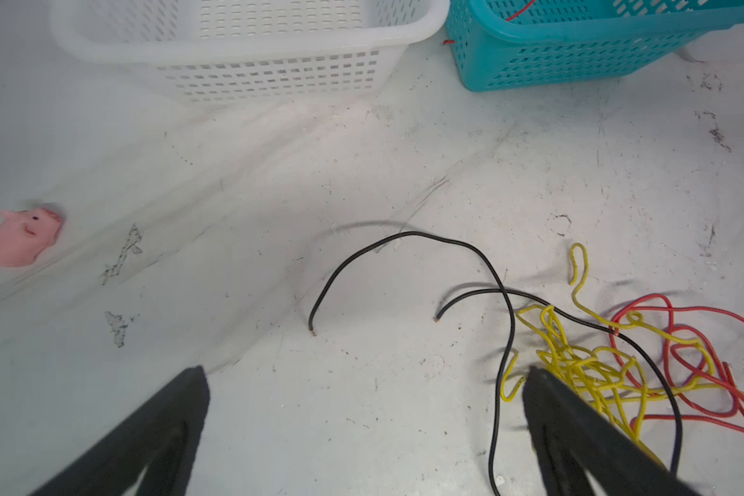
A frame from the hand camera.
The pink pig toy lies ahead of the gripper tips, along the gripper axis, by 146 mm.
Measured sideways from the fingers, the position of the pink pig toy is 251 mm to the left.
